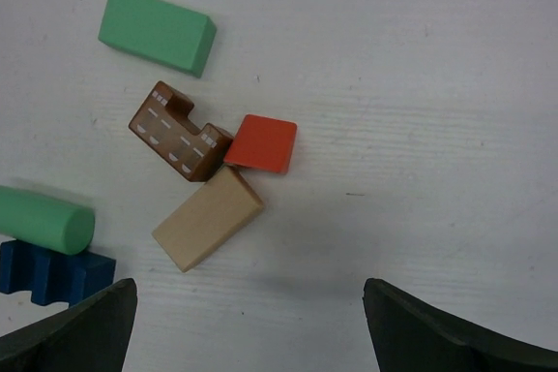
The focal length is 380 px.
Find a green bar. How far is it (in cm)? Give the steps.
Pixel: (157, 33)
Endpoints: (105, 13), (210, 49)
Span in pixels = √((210 - 105)² + (49 - 13)²) = 111 px
True span ≈ 5.7 cm
Depth = focal length · true span / span in pixels = 380 · 5.7 / 111 = 19.5 cm
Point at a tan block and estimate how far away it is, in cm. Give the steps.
Pixel: (208, 217)
Endpoints: (165, 252), (248, 184)
Span in pixels = √((248 - 165)² + (252 - 184)²) = 107 px
True span ≈ 6.1 cm
Depth = focal length · true span / span in pixels = 380 · 6.1 / 107 = 21.7 cm
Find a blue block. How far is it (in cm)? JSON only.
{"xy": [50, 274], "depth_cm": 21.2}
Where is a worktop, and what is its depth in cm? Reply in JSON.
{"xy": [442, 141], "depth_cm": 18.6}
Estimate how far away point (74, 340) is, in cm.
9.8
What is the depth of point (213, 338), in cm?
22.6
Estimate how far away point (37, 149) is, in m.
0.22
